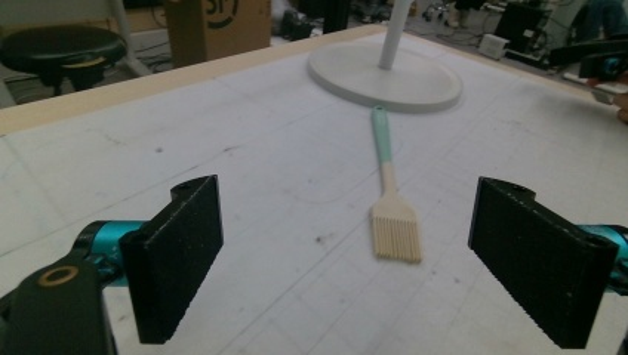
[request] Which is closer to where the photo was taken from, the spot at pixel (19, 113) or the brush near (393, 200)?
Options: the spot at pixel (19, 113) | the brush near (393, 200)
[reply] the brush near (393, 200)
[request] Which is closer to where the photo was taken from, the spot at pixel (76, 76) or the spot at pixel (288, 122)?
Options: the spot at pixel (288, 122) | the spot at pixel (76, 76)
[reply] the spot at pixel (288, 122)
[request] Which is closer to where the photo was taken from, the spot at pixel (200, 107) or the spot at pixel (319, 330)?
Options: the spot at pixel (200, 107) | the spot at pixel (319, 330)
[reply] the spot at pixel (319, 330)
[request] Which is closer to where the photo was taken from, the spot at pixel (22, 122) or the spot at pixel (415, 88)?
Options: the spot at pixel (415, 88) | the spot at pixel (22, 122)
[reply] the spot at pixel (22, 122)
[request] How far apart, point to point, are the spot at pixel (22, 122) and the brush near (393, 200)?
Options: 32cm | 19cm
[reply] 32cm
[request] How far do you reckon the spot at pixel (200, 107) is from the spot at pixel (319, 330)?
Options: 11cm | 25cm
[reply] 25cm
[request] Next, the distance between the spot at pixel (76, 76) and the spot at pixel (19, 113).
Options: 42cm | 72cm | 24cm
[reply] 72cm
